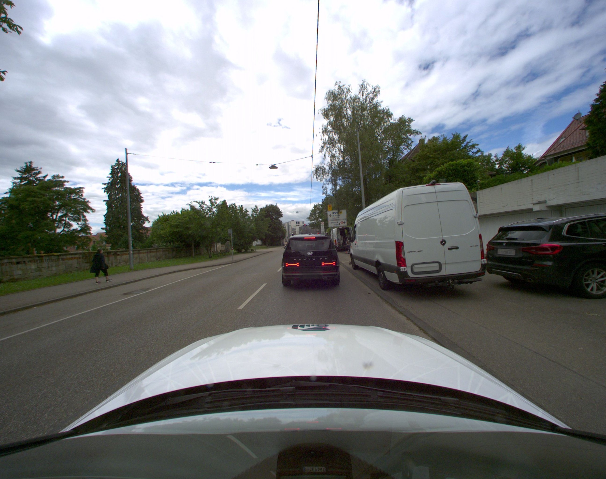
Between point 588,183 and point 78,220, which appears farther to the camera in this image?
point 78,220

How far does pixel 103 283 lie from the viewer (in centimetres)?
1054

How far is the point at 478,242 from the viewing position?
199 inches

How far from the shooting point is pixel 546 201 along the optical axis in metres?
8.80

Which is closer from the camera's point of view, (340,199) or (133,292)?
(133,292)

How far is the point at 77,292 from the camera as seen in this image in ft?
28.2

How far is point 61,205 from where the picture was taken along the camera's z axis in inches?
1555

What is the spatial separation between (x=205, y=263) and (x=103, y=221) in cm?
4014

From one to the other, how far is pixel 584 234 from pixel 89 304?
1297cm

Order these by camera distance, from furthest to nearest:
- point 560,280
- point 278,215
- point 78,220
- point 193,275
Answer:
point 278,215 > point 78,220 > point 193,275 > point 560,280

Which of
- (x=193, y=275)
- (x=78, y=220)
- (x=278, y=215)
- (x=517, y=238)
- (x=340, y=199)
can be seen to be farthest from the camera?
(x=278, y=215)

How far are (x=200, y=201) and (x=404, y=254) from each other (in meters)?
22.1

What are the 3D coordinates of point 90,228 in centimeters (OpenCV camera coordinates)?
(-4318, -185, 4517)

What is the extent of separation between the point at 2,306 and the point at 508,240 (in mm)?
14251

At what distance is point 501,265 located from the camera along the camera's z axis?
5.45 meters

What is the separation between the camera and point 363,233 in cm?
806

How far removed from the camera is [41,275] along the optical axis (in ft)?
41.9

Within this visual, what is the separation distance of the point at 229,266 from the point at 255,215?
21.9 meters

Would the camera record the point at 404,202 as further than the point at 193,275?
No

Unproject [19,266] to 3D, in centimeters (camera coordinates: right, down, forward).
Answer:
(-1504, 146, 1187)

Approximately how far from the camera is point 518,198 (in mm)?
9949

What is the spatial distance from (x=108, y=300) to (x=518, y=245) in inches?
458

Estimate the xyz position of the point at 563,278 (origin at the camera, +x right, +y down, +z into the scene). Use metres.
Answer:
(5.13, 0.80, 4.55)
